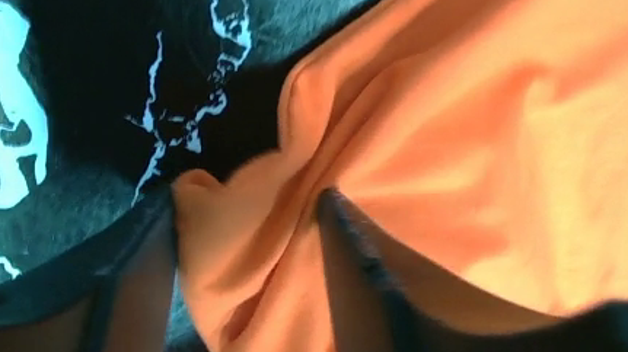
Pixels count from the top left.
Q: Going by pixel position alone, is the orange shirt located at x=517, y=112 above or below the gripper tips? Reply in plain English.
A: In the image, the orange shirt located at x=517, y=112 is above the gripper tips.
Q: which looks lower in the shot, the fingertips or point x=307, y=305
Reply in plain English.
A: In the shot, point x=307, y=305 appears lower than the fingertips.
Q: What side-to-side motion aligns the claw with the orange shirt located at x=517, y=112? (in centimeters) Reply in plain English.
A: Compared with the fingertips, the orange shirt located at x=517, y=112 sits off to the side by 7.7 cm right.
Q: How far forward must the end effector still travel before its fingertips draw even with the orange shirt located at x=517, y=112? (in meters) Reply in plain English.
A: Only counting the approach direction, the orange shirt located at x=517, y=112 is forward of the fingertip plane by 0.027 m.
